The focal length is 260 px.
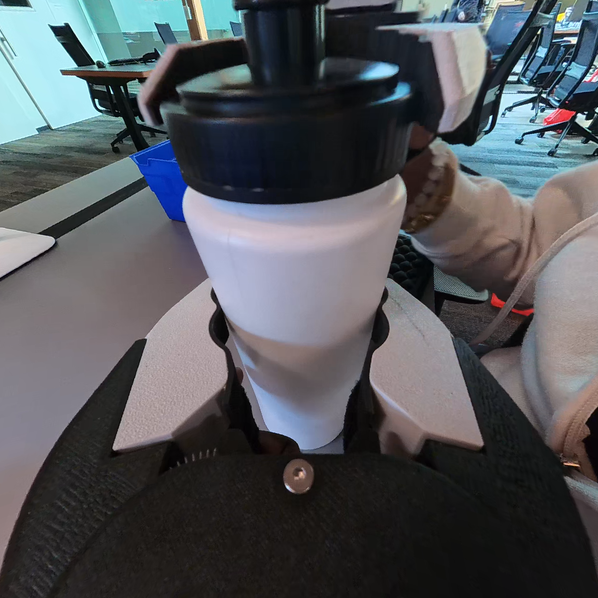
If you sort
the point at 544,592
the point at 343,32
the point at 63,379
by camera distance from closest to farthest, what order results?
1. the point at 544,592
2. the point at 343,32
3. the point at 63,379

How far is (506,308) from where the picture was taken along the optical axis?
0.235 m

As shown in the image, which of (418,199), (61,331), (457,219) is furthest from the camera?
(61,331)

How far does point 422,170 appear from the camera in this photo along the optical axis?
6.92 inches

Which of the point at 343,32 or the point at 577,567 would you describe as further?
the point at 343,32

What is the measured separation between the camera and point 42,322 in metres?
0.292

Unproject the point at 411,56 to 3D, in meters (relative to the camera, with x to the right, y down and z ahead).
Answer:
(0.031, -0.066, 0.069)

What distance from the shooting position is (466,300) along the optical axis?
392mm

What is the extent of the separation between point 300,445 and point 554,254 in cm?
22.5

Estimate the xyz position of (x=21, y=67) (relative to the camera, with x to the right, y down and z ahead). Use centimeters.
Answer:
(-353.5, -296.2, 332.3)

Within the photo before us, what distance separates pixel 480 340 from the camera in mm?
266

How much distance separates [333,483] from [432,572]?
0.018 meters

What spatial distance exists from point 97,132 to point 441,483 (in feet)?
16.590

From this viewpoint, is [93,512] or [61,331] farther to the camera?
[61,331]

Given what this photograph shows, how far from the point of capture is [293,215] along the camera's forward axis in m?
0.060

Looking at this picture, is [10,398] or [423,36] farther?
[10,398]

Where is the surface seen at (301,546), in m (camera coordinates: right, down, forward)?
(0.000, 0.040, 0.041)

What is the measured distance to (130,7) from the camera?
3819 mm

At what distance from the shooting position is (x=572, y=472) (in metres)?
0.130

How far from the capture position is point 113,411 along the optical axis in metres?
0.066

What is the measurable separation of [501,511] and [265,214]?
7.6 centimetres

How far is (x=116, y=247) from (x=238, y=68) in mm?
414

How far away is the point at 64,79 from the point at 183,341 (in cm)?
588.5
